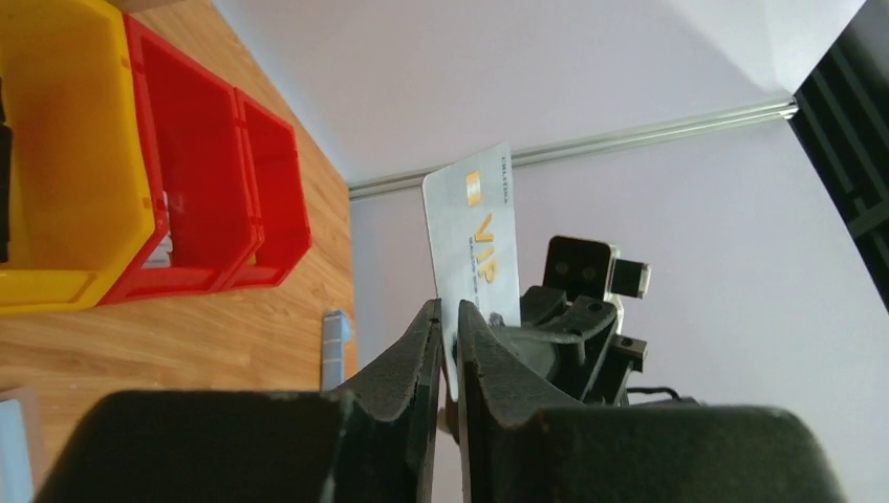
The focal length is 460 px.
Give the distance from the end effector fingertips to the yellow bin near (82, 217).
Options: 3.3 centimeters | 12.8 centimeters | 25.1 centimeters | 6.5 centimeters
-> 25.1 centimeters
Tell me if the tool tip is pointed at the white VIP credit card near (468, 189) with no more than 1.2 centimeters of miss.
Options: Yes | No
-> No
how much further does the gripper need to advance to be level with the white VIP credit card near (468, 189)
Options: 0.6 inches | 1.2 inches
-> 1.2 inches
